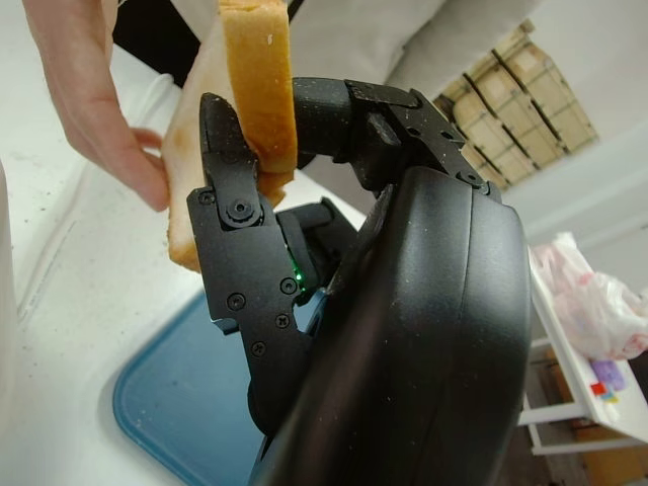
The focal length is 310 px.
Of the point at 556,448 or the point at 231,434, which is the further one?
the point at 556,448

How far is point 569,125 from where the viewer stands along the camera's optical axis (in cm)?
265.2

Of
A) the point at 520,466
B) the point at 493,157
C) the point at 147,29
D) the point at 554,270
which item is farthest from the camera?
the point at 493,157

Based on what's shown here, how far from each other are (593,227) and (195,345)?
4320mm

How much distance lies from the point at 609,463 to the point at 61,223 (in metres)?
3.51

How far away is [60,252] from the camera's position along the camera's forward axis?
0.24 metres

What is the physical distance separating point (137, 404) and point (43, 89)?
0.33m

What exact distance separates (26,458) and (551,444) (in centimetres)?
293.5

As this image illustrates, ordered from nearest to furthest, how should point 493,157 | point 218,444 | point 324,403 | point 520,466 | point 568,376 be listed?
1. point 324,403
2. point 218,444
3. point 568,376
4. point 520,466
5. point 493,157

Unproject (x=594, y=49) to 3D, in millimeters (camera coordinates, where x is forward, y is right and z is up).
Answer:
(2439, 2315, 1575)

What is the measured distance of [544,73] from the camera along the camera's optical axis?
7.934 ft

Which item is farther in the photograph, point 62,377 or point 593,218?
point 593,218

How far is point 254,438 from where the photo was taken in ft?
0.88

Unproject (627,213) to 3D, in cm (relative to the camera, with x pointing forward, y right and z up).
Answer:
(305.8, 320.2, 26.6)

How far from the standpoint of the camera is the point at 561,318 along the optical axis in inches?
46.48

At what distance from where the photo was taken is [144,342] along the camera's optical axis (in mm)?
251

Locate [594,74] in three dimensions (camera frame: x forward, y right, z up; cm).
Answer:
(253.7, 239.2, 141.0)

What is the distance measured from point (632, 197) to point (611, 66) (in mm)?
1341

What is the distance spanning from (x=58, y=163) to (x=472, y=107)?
10.864ft

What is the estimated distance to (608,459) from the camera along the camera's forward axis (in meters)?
2.17

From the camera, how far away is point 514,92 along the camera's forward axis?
8.533 ft

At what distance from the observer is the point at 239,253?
2.85 inches

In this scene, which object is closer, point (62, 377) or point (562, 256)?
point (62, 377)
